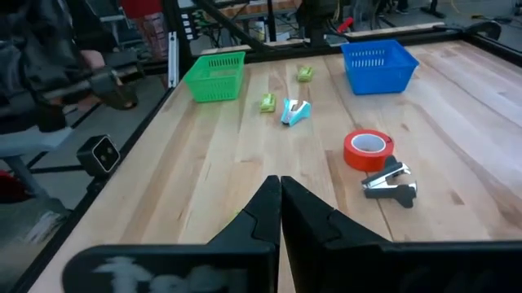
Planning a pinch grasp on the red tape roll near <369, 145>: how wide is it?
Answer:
5.7 centimetres
